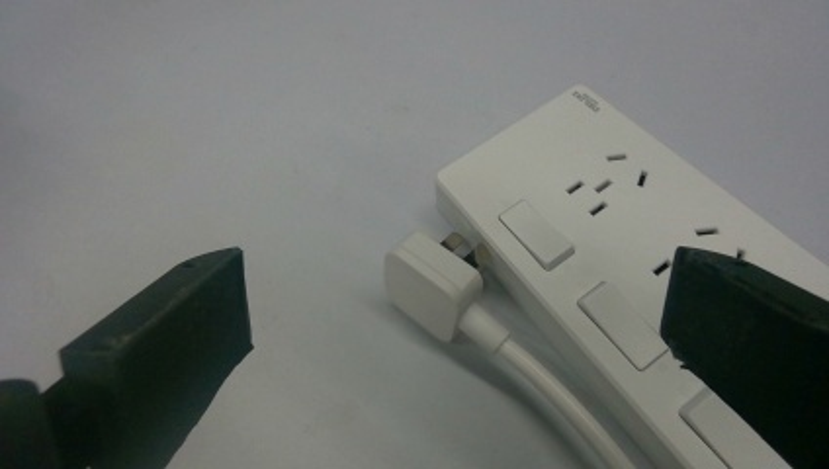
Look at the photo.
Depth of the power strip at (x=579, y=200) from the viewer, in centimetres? 17.0
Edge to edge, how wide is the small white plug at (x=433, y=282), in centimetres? 3.4
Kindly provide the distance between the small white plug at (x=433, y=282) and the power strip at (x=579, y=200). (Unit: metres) 0.070
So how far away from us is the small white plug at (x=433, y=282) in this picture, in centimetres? 15.0
